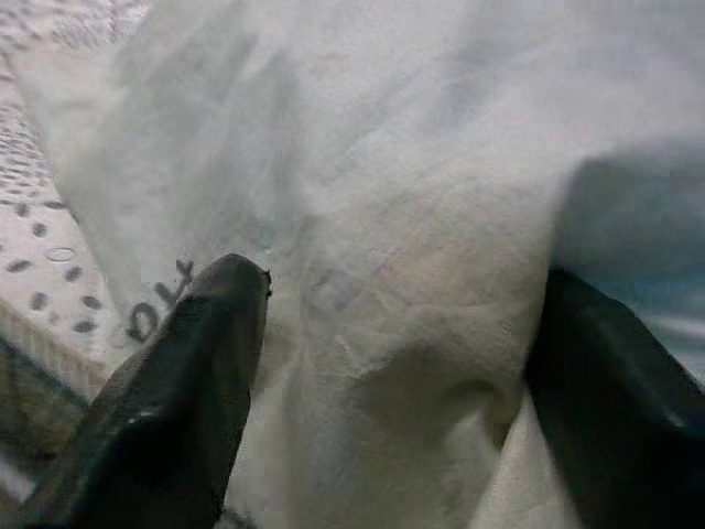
Q1. the depth at pixel <593, 23> (m)? Format: JSON
A1. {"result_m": 0.090}

Q2. the depth at pixel <563, 424> (m)? Format: JSON
A2. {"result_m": 0.078}

Q3. the depth at pixel <441, 215> (m)? Format: JSON
A3. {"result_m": 0.079}

Q4. the depth at pixel <420, 108> (m)? Format: JSON
A4. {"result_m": 0.092}

Q5. the depth at pixel <279, 257> (m)? Format: JSON
A5. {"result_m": 0.112}

